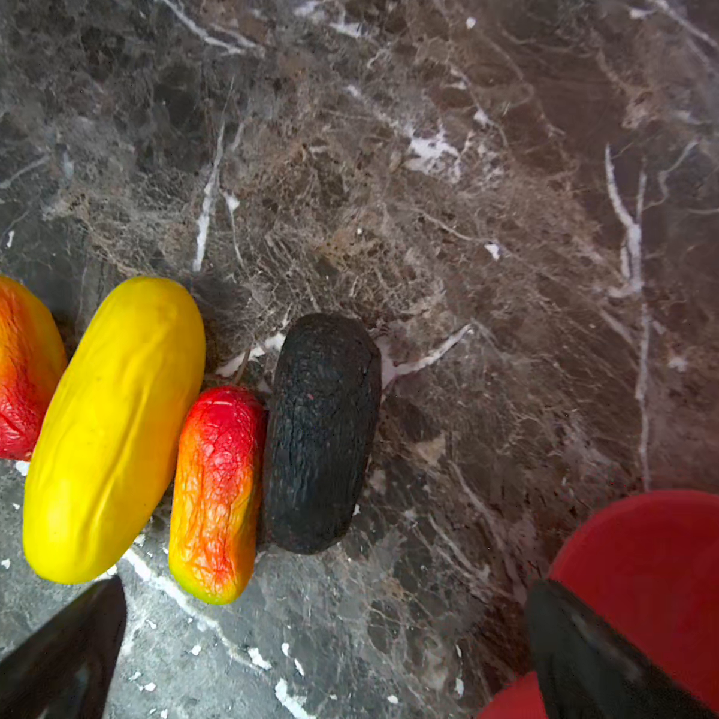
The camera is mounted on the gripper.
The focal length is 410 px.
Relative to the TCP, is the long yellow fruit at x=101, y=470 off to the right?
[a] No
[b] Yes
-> a
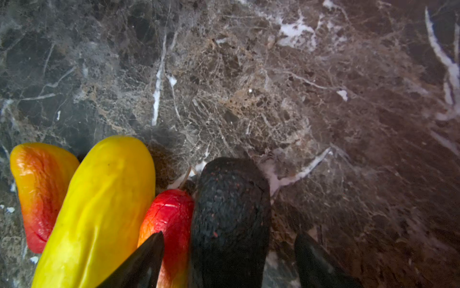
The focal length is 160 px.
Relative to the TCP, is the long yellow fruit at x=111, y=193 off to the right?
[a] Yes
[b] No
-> b
